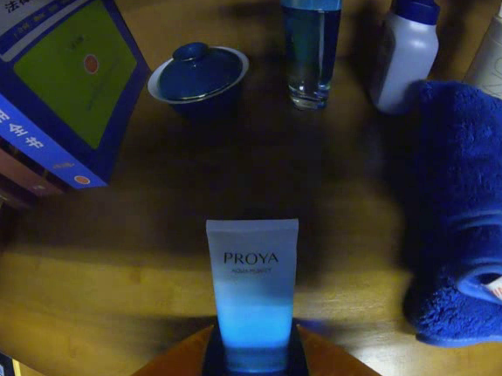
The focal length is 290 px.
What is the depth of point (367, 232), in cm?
17.3
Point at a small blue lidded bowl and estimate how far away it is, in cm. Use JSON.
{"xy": [199, 76], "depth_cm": 16.8}
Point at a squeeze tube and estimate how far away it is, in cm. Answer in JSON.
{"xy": [252, 304], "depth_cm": 10.5}
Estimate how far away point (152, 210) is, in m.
0.195
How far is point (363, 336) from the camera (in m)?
0.149
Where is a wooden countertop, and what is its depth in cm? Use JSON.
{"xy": [112, 278], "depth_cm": 17.8}
